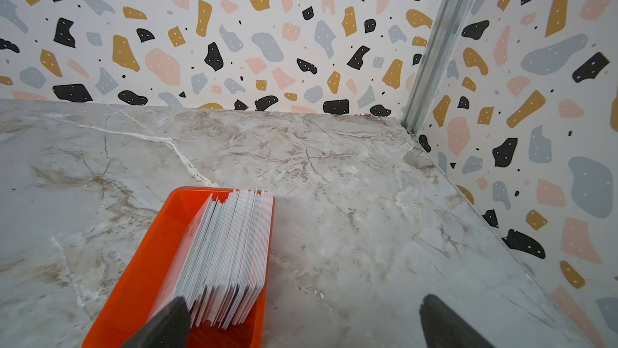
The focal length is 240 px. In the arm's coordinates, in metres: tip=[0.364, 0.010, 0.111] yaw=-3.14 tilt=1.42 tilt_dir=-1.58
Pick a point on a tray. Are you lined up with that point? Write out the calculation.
Tray: at (138, 275)
Going straight down, the gripper lands: below the image
Offset right in the image ~ -0.109 m
Offset up in the image ~ 0.049 m
Image right, in the arm's axes = (cos(yaw), sin(yaw)) = (cos(-3.14), sin(-3.14)) = (-1.000, -0.002)
Image up, in the arm's axes = (-sin(yaw), cos(yaw)) = (0.002, -1.000)
Move = offset right * image right + offset up * image up = -0.109 * (-1.000, -0.002) + 0.049 * (0.002, -1.000) = (0.109, -0.049) m
Target = tip + move = (0.364, 0.010) + (0.109, -0.049) = (0.473, -0.039) m
Length of the move = sqrt(0.109**2 + (-0.049)**2) = 0.120 m
Lined up (within 0.02 m)? 0.120 >= 0.02, so no
